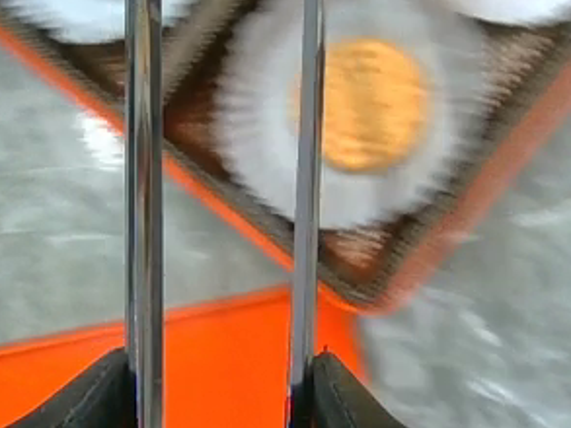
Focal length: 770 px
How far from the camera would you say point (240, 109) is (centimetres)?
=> approximately 28.5 centimeters
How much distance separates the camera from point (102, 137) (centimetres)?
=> approximately 30.8 centimeters
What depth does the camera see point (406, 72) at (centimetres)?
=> approximately 28.5 centimeters
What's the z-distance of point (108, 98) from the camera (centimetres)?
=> approximately 25.4 centimeters
